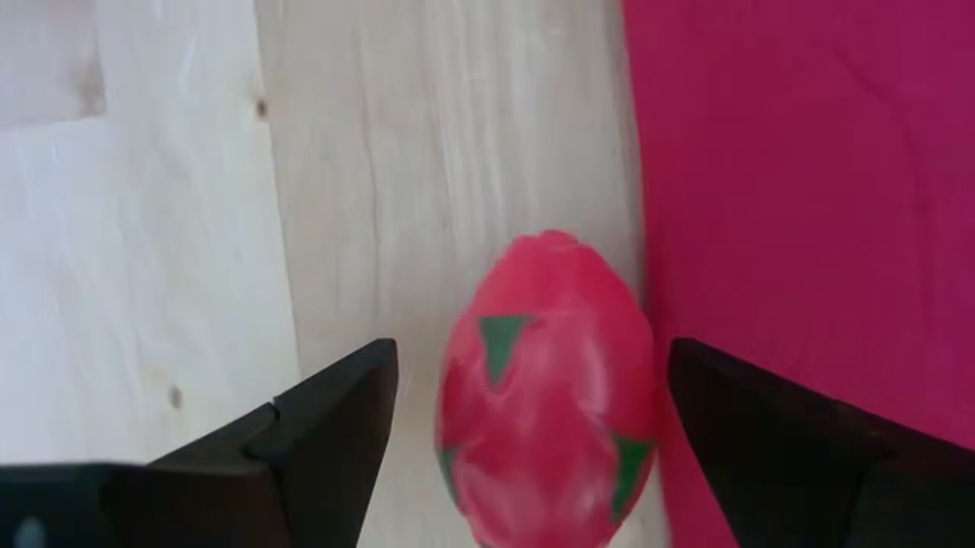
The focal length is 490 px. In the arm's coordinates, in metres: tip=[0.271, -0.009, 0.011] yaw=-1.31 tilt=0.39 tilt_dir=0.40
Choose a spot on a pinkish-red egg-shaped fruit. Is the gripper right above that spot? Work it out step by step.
Pinkish-red egg-shaped fruit: pixel (547, 387)
Spot straight below the gripper: (537, 364)
Gap right in the picture ≈ 0.001 m
Gap up in the picture ≈ -0.001 m
Picture right, in the arm's axes = (cos(yaw), sin(yaw)) = (cos(-1.31), sin(-1.31)) = (0.258, -0.966)
Picture up, in the arm's axes = (-sin(yaw), cos(yaw)) = (0.966, 0.258)
Move = gap right × picture right + gap up × picture up = 0.001 × (0.258, -0.966) + (-0.001) × (0.966, 0.258) = (-0.001, -0.001) m
Goal = tip + move = (0.271, -0.009) + (-0.001, -0.001) = (0.270, -0.010) m
Length of the move = √((-0.001)² + (-0.001)²) = 0.001 m
Lined up (within 0.02 m)? 0.001 < 0.02, so yes
